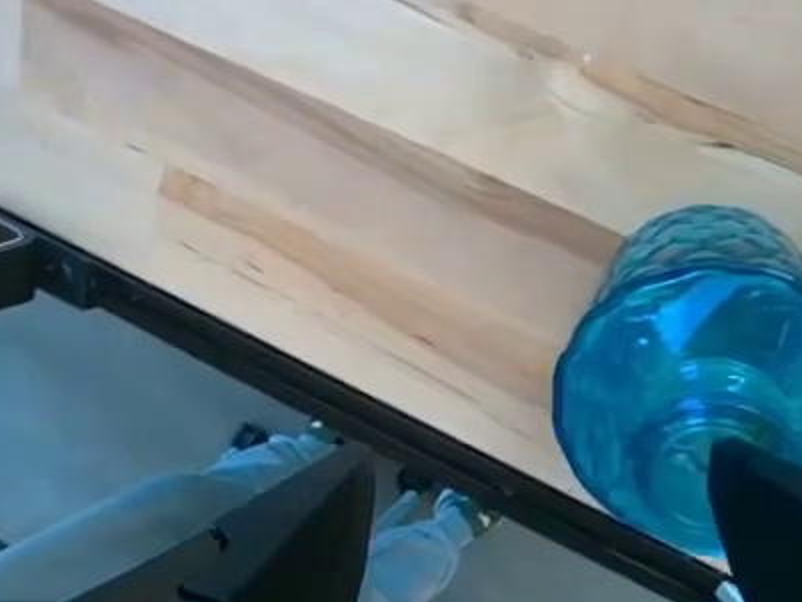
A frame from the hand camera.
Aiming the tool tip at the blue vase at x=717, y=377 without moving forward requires 1.2 in right and 0.5 in up.
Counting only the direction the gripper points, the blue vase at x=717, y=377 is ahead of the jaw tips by 0.4 in.
